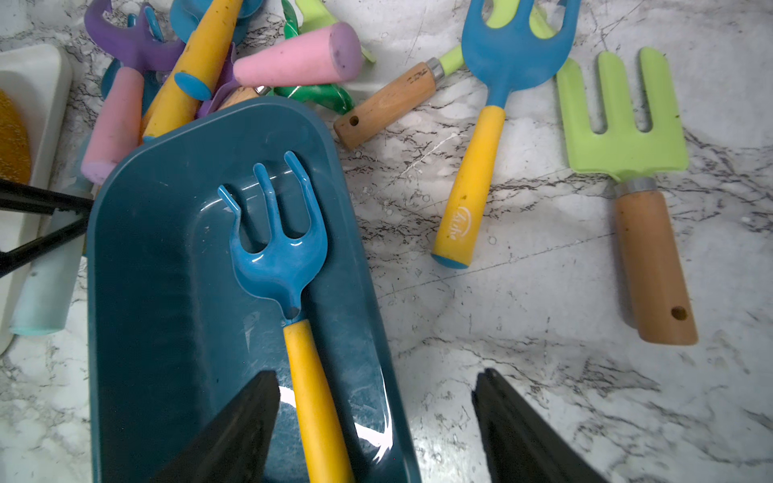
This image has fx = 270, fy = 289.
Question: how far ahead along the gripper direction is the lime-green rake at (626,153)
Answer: 121 mm

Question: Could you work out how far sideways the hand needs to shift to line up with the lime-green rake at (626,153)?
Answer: 164 mm to the right

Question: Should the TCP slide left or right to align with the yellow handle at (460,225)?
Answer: right

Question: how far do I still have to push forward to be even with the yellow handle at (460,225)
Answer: 93 mm

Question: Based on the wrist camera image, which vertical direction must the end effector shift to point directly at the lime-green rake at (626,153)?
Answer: up

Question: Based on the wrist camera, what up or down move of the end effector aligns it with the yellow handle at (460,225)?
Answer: 16 mm up

